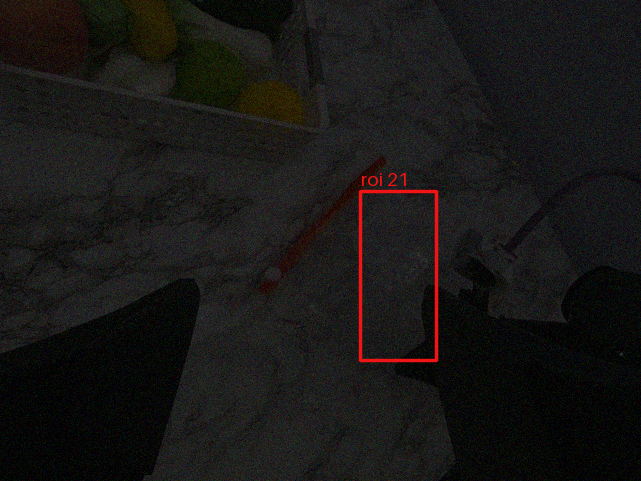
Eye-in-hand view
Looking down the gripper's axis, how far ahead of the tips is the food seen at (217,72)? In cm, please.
29.8 cm
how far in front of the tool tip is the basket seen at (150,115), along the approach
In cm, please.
23.5 cm
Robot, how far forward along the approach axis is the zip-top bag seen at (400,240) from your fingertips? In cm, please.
26.4 cm
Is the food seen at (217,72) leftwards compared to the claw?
yes
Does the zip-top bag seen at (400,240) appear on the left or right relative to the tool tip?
right
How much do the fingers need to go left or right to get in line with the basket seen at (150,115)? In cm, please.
left: 14.9 cm
